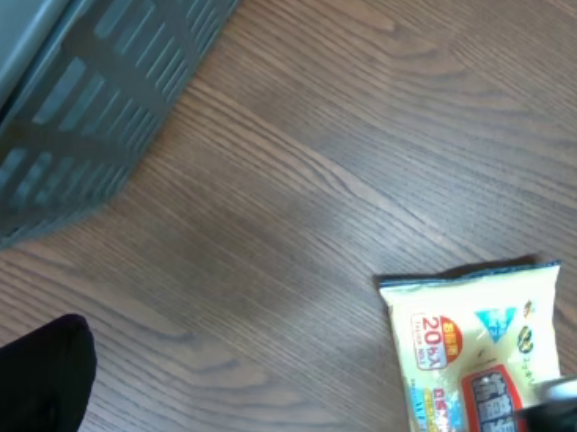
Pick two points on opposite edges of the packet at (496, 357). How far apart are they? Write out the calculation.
Physical span ≈ 12.1 cm
Endpoints: (401, 367), (556, 352)
Span in the image = √((556 - 401)² + (367 - 352)²) = 156 px
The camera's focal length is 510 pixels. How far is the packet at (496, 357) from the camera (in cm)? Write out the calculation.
Depth = focal length × physical span / span in the image = 510 × 12.1 / 156 = 39.6 cm
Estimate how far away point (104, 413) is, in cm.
36.1
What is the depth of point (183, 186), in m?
0.380
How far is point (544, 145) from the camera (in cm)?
41.6
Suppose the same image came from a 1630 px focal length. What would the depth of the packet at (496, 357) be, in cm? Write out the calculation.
Depth = focal length × physical span / span in the image = 1630 × 12.1 / 156 = 126.4 cm
